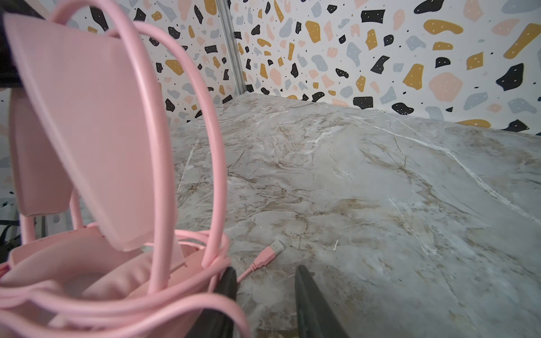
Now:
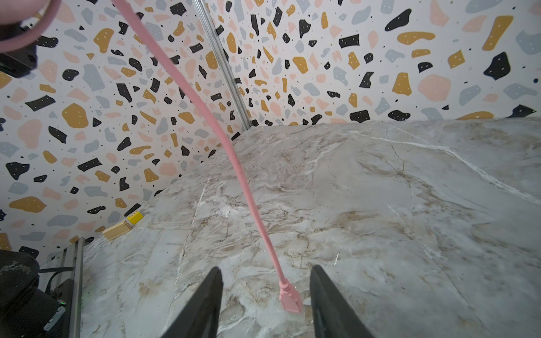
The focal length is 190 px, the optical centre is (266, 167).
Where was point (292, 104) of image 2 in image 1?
[295, 75]
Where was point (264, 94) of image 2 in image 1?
[266, 57]
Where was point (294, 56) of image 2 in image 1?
[308, 19]
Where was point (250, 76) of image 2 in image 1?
[253, 33]
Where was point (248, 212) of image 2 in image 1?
[242, 184]
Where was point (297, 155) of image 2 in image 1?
[297, 132]
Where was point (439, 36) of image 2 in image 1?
[467, 32]
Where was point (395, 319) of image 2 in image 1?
[391, 308]
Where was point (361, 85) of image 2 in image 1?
[372, 69]
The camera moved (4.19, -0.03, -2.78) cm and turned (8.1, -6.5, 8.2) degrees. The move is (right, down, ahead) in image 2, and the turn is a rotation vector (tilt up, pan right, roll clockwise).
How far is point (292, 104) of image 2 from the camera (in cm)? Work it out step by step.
Match in image 1: (295, 75)
Lens distortion: small, but non-square pixels can throw off triangulation
Estimated depth ≈ 72.1 cm
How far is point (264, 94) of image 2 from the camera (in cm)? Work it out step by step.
Match in image 1: (266, 57)
Lens distortion: small, but non-square pixels can throw off triangulation
Estimated depth ≈ 78.9 cm
